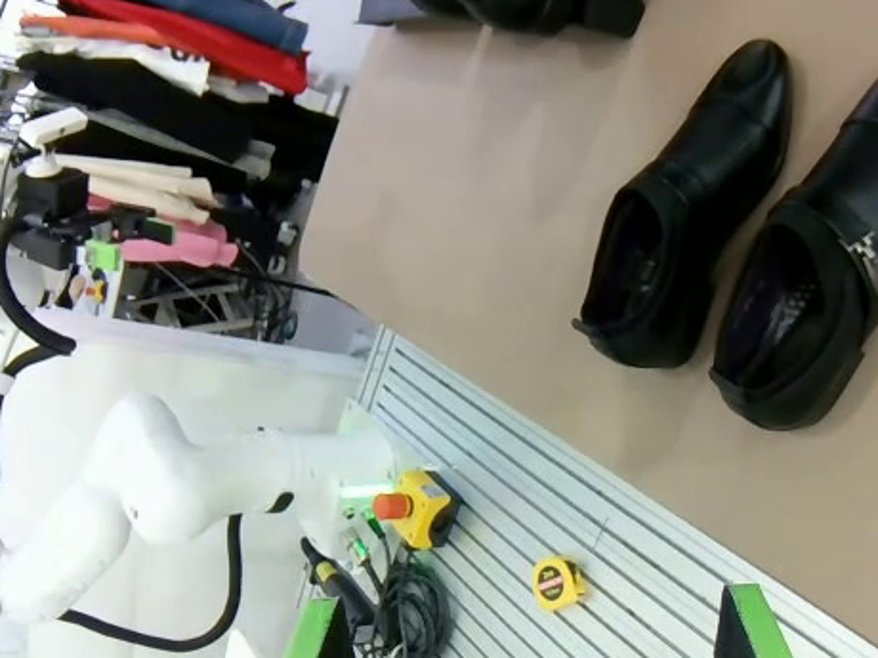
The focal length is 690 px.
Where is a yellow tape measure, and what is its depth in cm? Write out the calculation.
Location: (560, 584)
Edges: (548, 558), (567, 606)
Size in the image = sqrt((567 - 548)^2 + (606 - 558)^2) = 52 px
Real size: about 5.8 cm
Distance from the camera = focal length * real size / size in the image = 690 * 5.8 / 52 = 77.0 cm
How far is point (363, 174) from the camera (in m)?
0.89
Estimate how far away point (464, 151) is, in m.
0.74
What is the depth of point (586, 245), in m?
0.61
